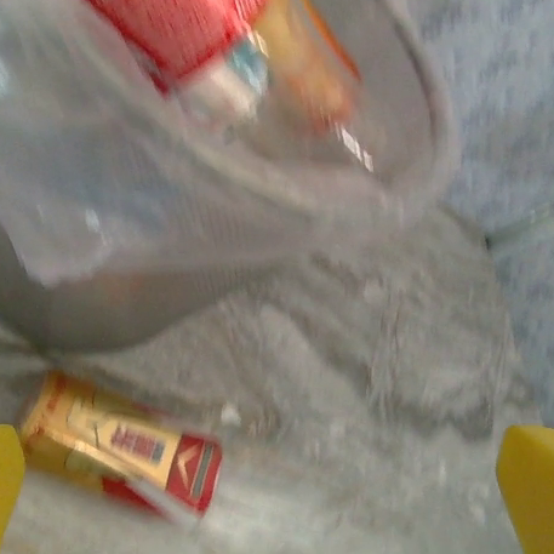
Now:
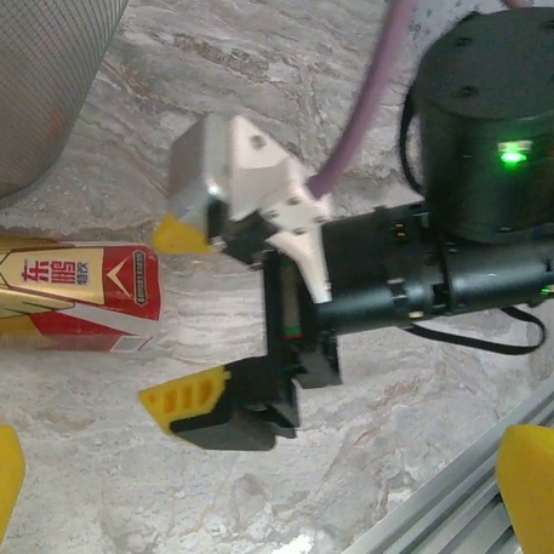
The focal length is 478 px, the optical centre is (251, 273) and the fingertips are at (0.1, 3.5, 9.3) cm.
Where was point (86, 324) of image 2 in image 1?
[144, 500]
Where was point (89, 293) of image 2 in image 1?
[156, 474]
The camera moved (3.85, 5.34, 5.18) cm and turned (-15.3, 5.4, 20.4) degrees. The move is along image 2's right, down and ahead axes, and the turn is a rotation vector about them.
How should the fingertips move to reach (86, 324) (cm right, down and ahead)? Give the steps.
In image 1: (144, 500)
Lens distortion: small
Without the rotation = (144, 500) rotated by (15.3, -5.4, -20.4) degrees = (167, 391)
Shift in x = 167 − 86 = 81 px
Pixels from centre = 167 − 251 = -84 px
Depth = (focal length × move right − pixels from centre × move ahead) ÷ shift = (478 × 3.85 − (-84) × 5.18) ÷ 81 = (1840.3 − (-435.12)) ÷ 81 = 2275.42 ÷ 81 = 28.1 cm
Right of the camera = (x − centre x) × depth ÷ focal length = (86 − 251) × 28.1 ÷ 478 = -9.7 cm
Down from the camera = (y − centre y) × depth ÷ focal length = (324 − 273) × 28.1 ÷ 478 = 3.0 cm
From the fingertips = (right, down, depth) − fingertips = (-9.7, 3.0, 28.1) − (0.1, 3.5, 9.3) = (-9.8, -0.5, 18.8) cm
Between the fingers? no
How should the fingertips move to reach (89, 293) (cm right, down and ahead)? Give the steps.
In image 1: (156, 474)
Lens distortion: small
Without the rotation = (156, 474) rotated by (15.3, -5.4, -20.4) degrees = (169, 367)
Shift in x = 169 − 89 = 80 px
Pixels from centre = 169 − 251 = -82 px
Depth = (focal length × move right − pixels from centre × move ahead) ÷ shift = (478 × 3.85 − (-82) × 5.18) ÷ 80 = (1840.3 − (-424.76)) ÷ 80 = 2265.06 ÷ 80 = 28.3 cm
Right of the camera = (x − centre x) × depth ÷ focal length = (89 − 251) × 28.3 ÷ 478 = -9.6 cm
Down from the camera = (y − centre y) × depth ÷ focal length = (293 − 273) × 28.3 ÷ 478 = 1.2 cm
From the fingertips = (right, down, depth) − fingertips = (-9.6, 1.2, 28.3) − (0.1, 3.5, 9.3) = (-9.7, -2.3, 19.0) cm
Between the fingers? no
